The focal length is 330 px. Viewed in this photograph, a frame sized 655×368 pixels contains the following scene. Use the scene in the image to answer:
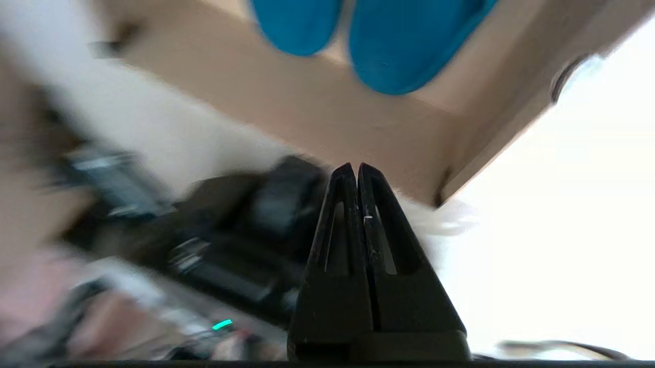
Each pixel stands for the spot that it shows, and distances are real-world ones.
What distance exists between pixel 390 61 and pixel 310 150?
0.11m

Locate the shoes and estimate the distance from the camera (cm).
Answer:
[399, 46], 27.8 cm

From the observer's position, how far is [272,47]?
13.45 inches

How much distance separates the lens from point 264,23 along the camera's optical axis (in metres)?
0.32

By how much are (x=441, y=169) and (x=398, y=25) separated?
12.4cm

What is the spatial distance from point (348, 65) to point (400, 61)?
0.225ft

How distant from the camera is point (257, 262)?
37.4cm

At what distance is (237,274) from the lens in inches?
14.24

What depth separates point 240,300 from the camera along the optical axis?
0.35 m

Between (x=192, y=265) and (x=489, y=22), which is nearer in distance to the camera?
(x=489, y=22)

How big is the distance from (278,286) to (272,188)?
13.4cm

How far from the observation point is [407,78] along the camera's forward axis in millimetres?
298

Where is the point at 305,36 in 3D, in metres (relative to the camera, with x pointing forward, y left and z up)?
(0.314, 0.022, 0.142)

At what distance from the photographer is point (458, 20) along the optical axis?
0.801 ft

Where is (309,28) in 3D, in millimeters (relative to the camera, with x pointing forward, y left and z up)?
(306, 18, 147)

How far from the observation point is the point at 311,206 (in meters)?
0.44
